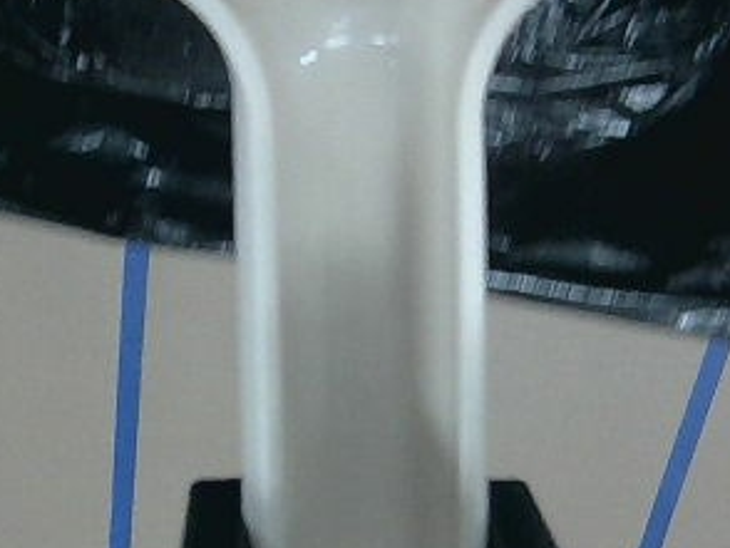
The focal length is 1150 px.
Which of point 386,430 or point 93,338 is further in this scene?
point 93,338

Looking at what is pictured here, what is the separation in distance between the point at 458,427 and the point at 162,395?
0.347 meters

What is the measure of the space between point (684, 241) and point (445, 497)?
7.91 inches

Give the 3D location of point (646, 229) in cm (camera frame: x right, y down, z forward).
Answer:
(7.7, -1.2, 32.5)

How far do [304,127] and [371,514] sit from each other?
48 millimetres

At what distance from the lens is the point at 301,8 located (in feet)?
0.457

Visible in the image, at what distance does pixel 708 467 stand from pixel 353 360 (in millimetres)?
396

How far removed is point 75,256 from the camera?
44.4 cm

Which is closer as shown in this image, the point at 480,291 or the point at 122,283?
the point at 480,291

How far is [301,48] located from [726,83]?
0.692ft

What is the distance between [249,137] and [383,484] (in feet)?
0.149

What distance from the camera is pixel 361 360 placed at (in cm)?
14.0

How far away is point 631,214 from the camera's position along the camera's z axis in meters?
0.327

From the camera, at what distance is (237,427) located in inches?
18.94

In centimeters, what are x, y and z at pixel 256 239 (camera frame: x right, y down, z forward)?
(-1.3, -0.4, 14.1)

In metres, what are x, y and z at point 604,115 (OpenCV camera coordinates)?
(0.067, -0.045, 0.333)

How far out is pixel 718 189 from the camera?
0.321m

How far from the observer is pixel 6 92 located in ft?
1.022

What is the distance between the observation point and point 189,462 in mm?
487

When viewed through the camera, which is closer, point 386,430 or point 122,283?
point 386,430

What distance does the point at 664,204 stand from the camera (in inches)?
12.79
